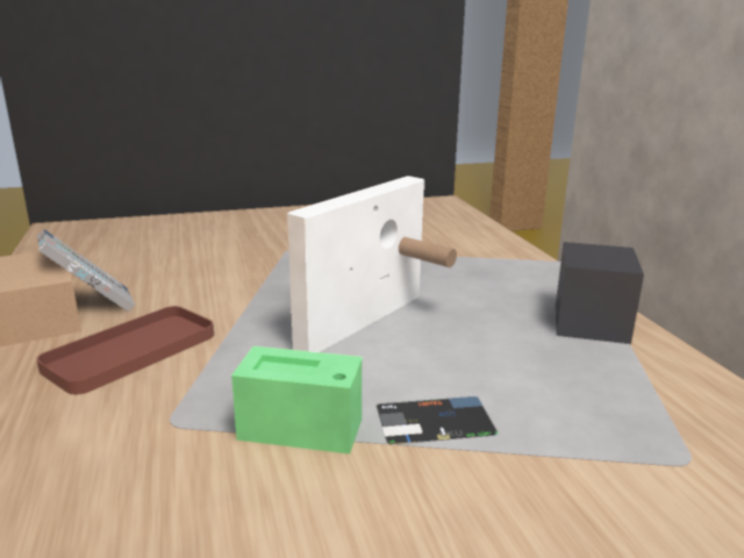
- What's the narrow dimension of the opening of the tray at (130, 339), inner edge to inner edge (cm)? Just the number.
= 6.9
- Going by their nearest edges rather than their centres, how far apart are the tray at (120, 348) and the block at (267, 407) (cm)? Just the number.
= 12.5
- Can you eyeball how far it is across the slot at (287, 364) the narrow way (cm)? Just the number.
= 2.2
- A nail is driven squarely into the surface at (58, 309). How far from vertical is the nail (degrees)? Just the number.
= 90
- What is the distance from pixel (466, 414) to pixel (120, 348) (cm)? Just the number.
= 32.9
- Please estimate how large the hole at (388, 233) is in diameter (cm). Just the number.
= 3.0
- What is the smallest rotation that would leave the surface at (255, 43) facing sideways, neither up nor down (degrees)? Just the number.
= 0
